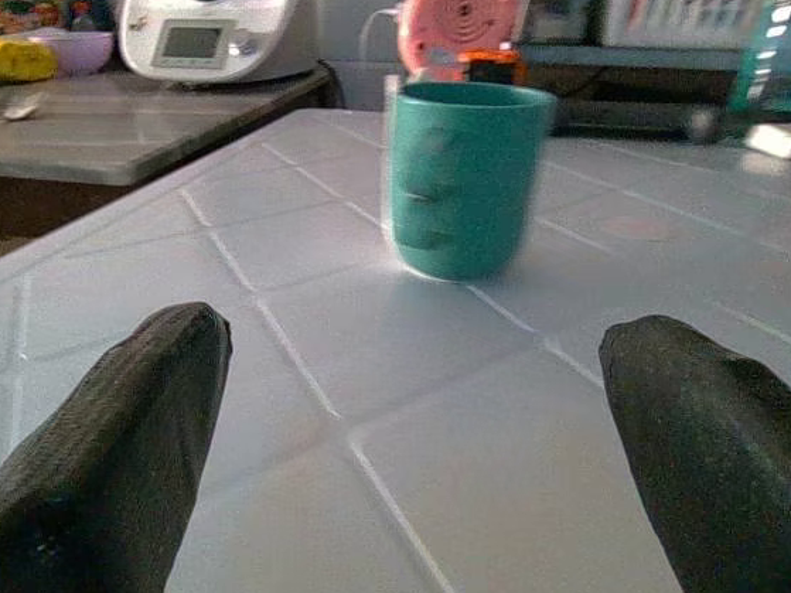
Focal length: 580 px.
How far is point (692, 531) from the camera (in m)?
0.074
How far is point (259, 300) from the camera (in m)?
0.295
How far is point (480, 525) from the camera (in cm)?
17.1
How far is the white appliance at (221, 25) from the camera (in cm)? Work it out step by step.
Physical span ≈ 30.6 cm
Edge pixels: (120, 25), (314, 25)
Span in pixels = 314 - 120 = 194 px
Depth = focal length * physical span / span in pixels = 580 * 30.6 / 194 = 91.5 cm
